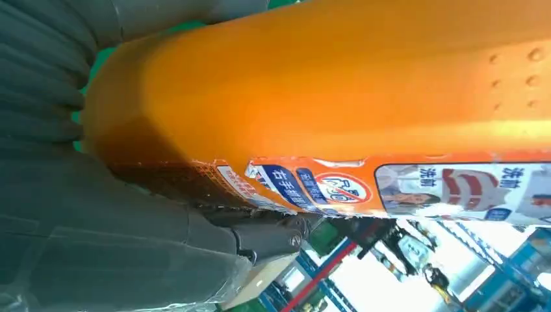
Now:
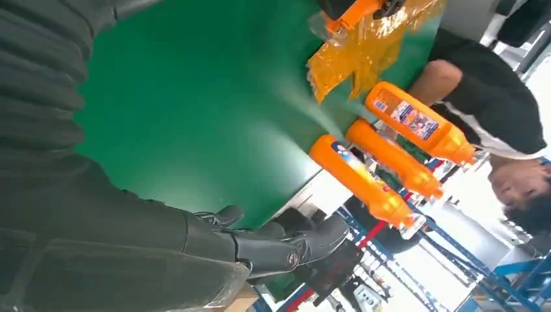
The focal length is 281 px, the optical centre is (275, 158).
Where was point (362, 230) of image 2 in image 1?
hidden
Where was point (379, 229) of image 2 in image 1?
hidden
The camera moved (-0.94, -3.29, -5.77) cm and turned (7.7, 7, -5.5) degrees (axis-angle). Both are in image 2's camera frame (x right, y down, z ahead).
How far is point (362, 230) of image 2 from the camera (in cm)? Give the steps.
In image 1: hidden, so can't triangulate
Estimated depth ≈ 234.2 cm
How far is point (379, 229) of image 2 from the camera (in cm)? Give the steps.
In image 1: hidden, so can't triangulate
Estimated depth ≈ 228.8 cm
